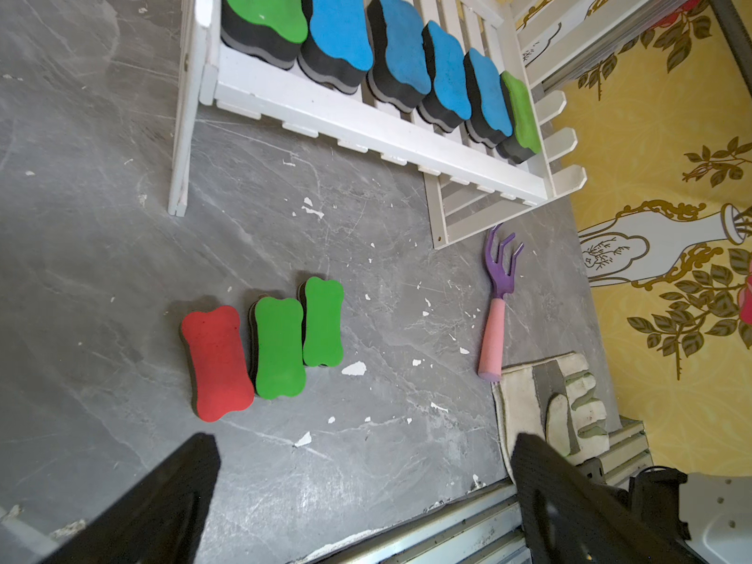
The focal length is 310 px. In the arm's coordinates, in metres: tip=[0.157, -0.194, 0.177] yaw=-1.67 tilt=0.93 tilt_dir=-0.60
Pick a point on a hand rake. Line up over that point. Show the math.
Hand rake: at (495, 323)
Where the gripper would land: (239, 412)
Offset right in the picture: about 0.307 m
Offset up in the picture: about 0.086 m
Picture right, in the arm's axes = (cos(yaw), sin(yaw)) = (cos(-1.67), sin(-1.67)) = (-0.099, -0.995)
Picture up, in the arm's axes = (-sin(yaw), cos(yaw)) = (0.995, -0.099)
Move = offset right * picture right + offset up * picture up = 0.307 * (-0.099, -0.995) + 0.086 * (0.995, -0.099) = (0.055, -0.314) m
Target = tip + move = (0.157, -0.194) + (0.055, -0.314) = (0.212, -0.508) m
Distance to move = sqrt(0.055^2 + (-0.314)^2) = 0.319 m
Lined up already (within 0.02 m)? 0.319 >= 0.02, so no
